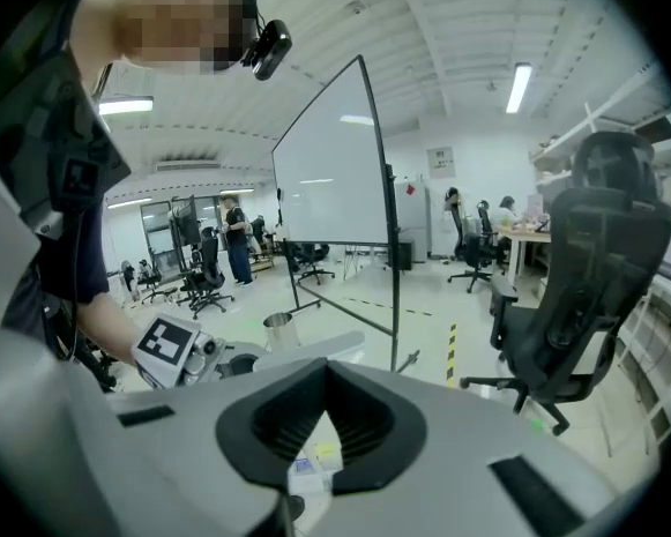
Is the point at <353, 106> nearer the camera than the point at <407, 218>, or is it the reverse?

The point at <353, 106>.

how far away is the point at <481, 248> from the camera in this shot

1.65 m.

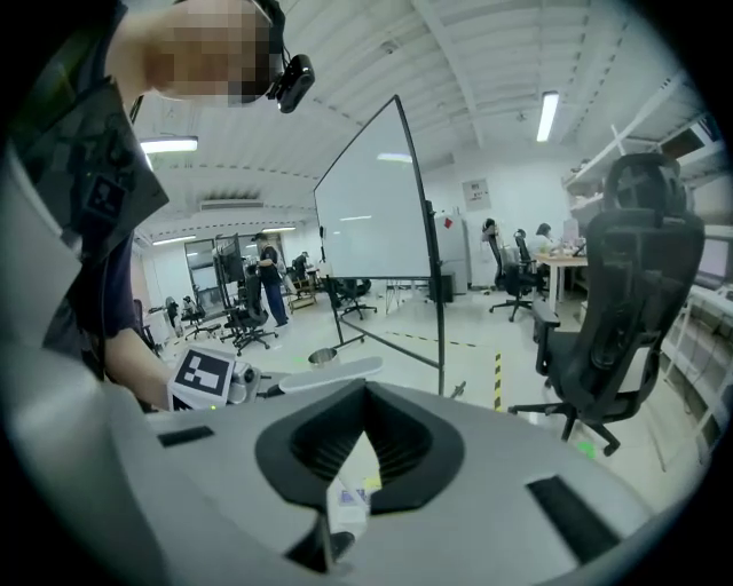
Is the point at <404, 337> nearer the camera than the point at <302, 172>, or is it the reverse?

The point at <404, 337>.

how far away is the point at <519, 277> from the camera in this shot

1.54 m.

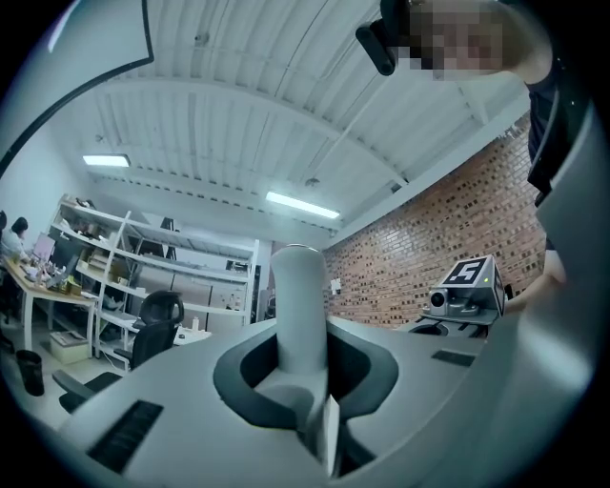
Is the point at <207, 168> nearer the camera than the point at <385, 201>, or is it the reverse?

The point at <207, 168>.

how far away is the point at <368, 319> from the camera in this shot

1.97 m.

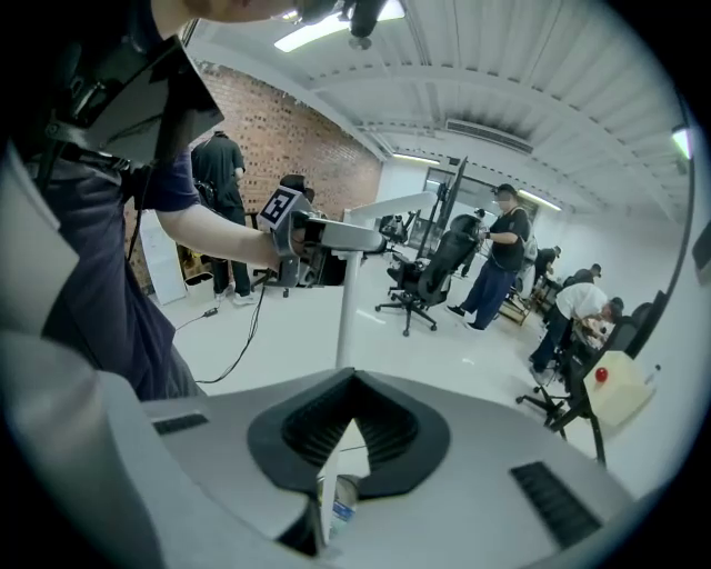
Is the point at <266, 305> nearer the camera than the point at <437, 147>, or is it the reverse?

The point at <266, 305>.

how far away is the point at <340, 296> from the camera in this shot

1.94 m.

